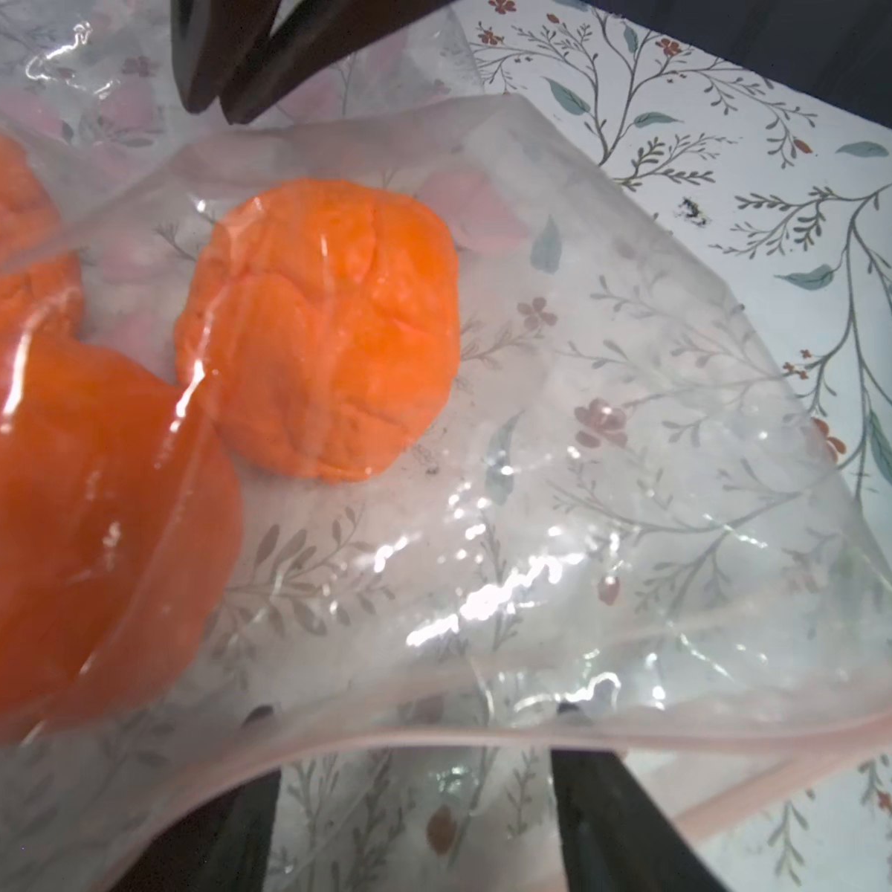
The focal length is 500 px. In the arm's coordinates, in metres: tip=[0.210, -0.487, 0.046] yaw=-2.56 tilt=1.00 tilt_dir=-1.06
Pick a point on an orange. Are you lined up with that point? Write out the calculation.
Orange: at (360, 258)
Spot straight below the gripper: (400, 733)
Offset right in the picture ≈ -0.016 m
Offset up in the picture ≈ 0.087 m
Picture right, in the arm's axes = (cos(yaw), sin(yaw)) = (cos(-2.56), sin(-2.56)) = (-0.836, -0.549)
Picture up, in the arm's axes = (-sin(yaw), cos(yaw)) = (0.549, -0.836)
Move = offset right · picture right + offset up · picture up = -0.016 · (-0.836, -0.549) + 0.087 · (0.549, -0.836) = (0.061, -0.064) m
Target = tip + move = (0.210, -0.487) + (0.061, -0.064) = (0.271, -0.551) m
Length of the move = √(0.061² + (-0.064)²) = 0.088 m
Lined up (within 0.02 m)? 0.088 ≥ 0.02, so no
